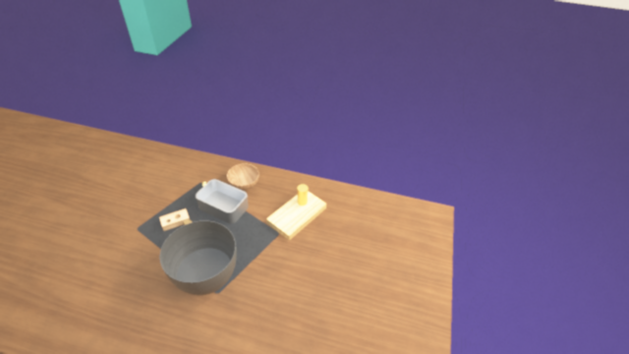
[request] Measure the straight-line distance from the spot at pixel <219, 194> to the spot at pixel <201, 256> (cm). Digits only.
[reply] 21
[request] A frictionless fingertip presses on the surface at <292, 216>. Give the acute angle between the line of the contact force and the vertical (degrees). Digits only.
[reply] 0
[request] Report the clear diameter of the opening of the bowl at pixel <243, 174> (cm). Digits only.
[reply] 9
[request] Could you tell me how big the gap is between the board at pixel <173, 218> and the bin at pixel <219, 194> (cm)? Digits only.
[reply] 3
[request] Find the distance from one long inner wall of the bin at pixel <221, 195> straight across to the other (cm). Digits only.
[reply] 7
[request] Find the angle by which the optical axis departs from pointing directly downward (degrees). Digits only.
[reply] 45
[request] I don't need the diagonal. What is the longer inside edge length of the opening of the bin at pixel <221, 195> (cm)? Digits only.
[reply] 11
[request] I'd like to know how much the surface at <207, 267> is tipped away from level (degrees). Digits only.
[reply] 0
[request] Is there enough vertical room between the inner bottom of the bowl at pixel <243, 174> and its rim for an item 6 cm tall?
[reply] No
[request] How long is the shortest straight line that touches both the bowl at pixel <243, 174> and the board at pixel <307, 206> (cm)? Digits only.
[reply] 11
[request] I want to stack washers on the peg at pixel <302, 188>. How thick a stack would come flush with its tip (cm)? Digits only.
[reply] 6
